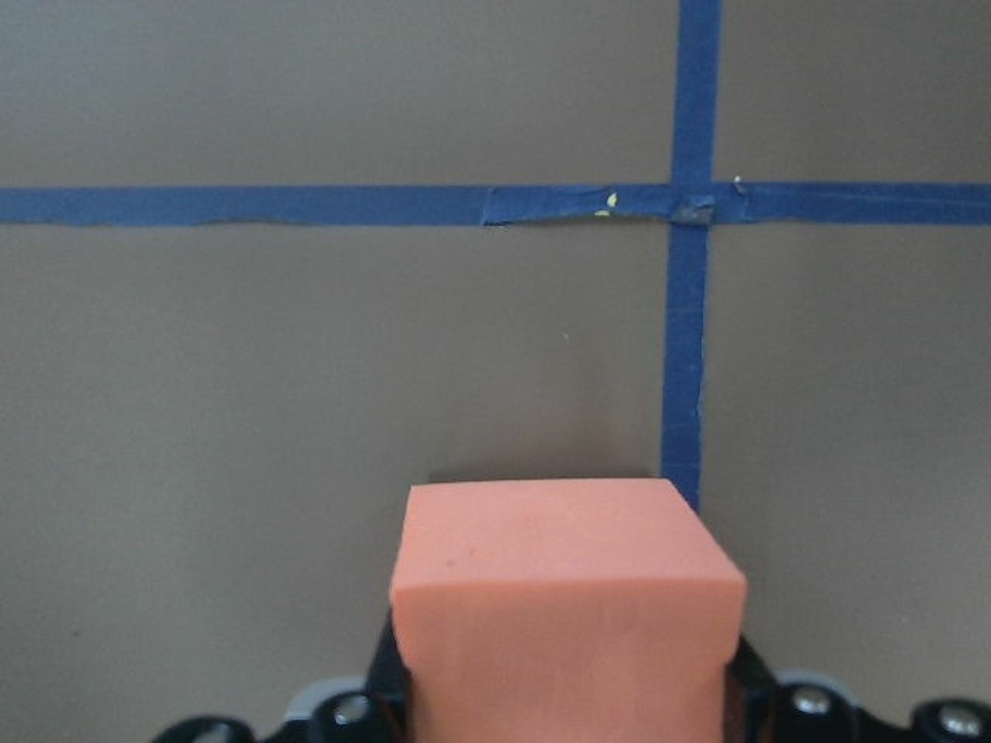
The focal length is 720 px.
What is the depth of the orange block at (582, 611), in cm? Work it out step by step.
True size ≈ 5.7 cm
Opposite edges: (394, 611), (740, 611)
Size in the image = 740 − 394 = 346 px
Distance from the camera = focal length × true size / size in the image = 720 × 5.7 / 346 = 11.9 cm
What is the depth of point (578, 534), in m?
0.13
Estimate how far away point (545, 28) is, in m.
0.17
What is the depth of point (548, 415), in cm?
18.0
